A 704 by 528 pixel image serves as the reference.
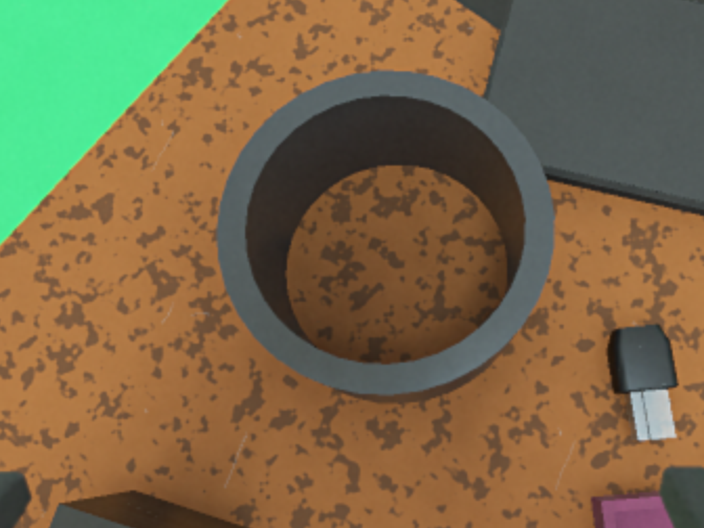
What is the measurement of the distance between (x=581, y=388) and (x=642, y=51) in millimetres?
120

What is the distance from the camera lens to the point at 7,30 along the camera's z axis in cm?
142.2

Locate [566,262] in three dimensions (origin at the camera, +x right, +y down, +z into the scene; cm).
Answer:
(7.3, 0.0, 21.6)

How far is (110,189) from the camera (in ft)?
0.803

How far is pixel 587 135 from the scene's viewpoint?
8.57 inches

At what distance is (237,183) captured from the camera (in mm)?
186

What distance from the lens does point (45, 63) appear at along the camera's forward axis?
4.562 ft

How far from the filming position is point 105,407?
0.224 meters

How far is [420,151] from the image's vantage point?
0.718ft

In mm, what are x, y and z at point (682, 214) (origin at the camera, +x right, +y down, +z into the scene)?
(113, -17, 214)

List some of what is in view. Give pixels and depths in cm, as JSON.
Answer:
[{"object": "plug", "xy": [644, 378], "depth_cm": 19.0}]

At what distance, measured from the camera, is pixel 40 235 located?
0.243m
